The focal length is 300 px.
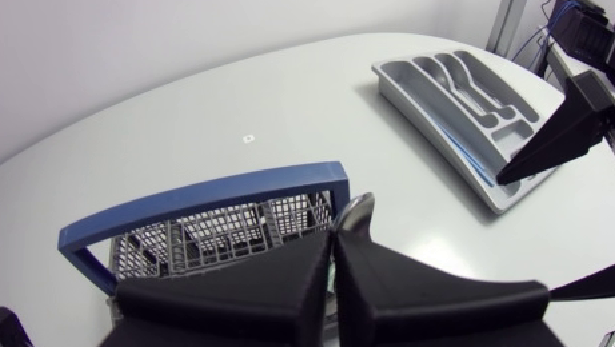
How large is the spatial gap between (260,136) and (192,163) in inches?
4.85

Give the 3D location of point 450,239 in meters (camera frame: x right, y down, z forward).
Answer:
(0.193, 0.093, 0.375)

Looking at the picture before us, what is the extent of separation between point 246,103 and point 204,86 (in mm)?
124

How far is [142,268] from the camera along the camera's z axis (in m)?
0.24

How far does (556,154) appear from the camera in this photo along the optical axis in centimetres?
13.4

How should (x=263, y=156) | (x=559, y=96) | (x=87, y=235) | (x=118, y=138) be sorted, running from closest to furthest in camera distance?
(x=87, y=235), (x=263, y=156), (x=118, y=138), (x=559, y=96)

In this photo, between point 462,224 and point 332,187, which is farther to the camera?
point 462,224

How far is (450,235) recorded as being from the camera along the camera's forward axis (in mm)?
379

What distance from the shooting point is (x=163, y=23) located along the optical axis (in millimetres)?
527

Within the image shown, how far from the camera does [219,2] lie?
0.55 m

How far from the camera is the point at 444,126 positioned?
51.3 centimetres

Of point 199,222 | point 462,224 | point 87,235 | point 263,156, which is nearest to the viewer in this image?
point 87,235

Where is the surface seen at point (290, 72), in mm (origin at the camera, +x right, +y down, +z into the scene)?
(-40, -217, 630)

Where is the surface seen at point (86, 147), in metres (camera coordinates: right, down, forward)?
(-0.458, -0.046, 0.499)

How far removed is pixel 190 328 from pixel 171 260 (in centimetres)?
22.8

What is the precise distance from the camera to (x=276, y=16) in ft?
2.11

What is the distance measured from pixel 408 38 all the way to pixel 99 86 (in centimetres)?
80.6

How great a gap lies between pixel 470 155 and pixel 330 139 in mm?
244

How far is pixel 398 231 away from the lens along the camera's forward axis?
388mm

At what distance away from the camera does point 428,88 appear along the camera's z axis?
530 millimetres

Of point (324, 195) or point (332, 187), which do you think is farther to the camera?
point (324, 195)

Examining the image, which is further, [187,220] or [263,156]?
[263,156]

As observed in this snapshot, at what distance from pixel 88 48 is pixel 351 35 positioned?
0.66m
